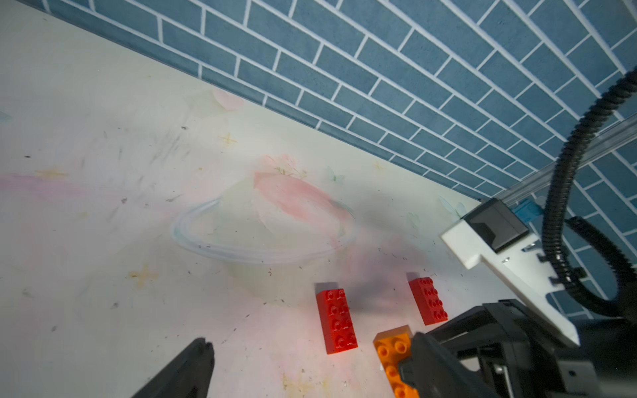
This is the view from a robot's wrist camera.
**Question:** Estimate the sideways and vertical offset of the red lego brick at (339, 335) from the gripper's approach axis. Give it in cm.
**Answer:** It's 3.2 cm to the right and 14.1 cm down in the gripper's frame.

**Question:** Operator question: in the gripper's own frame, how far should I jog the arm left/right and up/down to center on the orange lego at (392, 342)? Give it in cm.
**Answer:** The alignment correction needed for the orange lego at (392, 342) in gripper coordinates is 6.3 cm to the right and 7.4 cm down.

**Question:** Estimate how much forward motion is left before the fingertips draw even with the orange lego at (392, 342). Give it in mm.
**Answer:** 50 mm more.

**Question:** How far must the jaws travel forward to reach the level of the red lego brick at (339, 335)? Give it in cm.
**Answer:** Around 10.5 cm forward.

